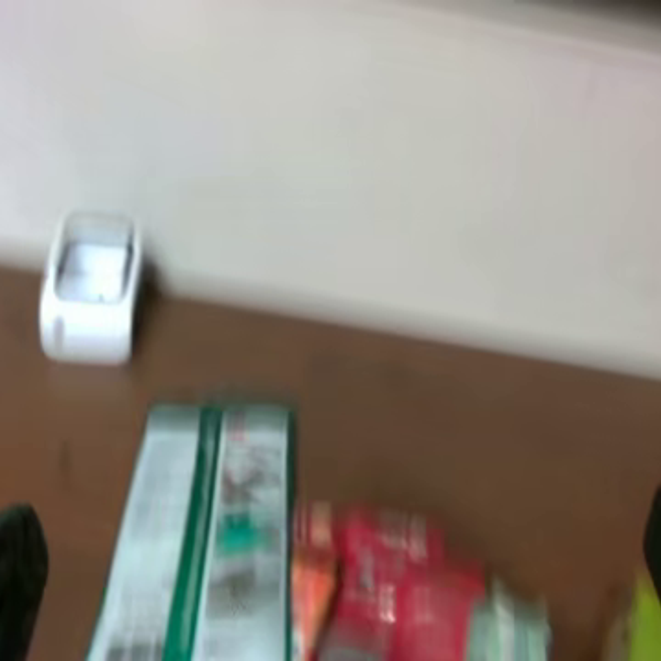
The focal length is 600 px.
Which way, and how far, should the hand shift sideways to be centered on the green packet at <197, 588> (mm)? left 98 millimeters
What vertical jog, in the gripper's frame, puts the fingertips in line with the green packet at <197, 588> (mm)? down 275 millimeters
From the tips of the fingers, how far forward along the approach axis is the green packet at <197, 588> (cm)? 23.7 centimeters
